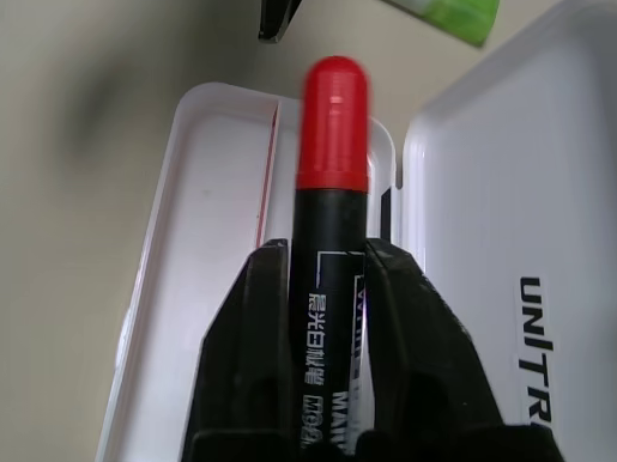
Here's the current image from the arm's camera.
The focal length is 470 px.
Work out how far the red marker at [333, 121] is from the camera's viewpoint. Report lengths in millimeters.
116 mm
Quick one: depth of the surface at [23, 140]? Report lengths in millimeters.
164 mm
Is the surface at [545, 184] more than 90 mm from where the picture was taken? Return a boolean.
true
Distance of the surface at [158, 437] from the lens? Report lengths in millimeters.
142 mm
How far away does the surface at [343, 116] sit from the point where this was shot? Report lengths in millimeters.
116 mm
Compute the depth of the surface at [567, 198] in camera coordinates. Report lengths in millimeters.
121 mm
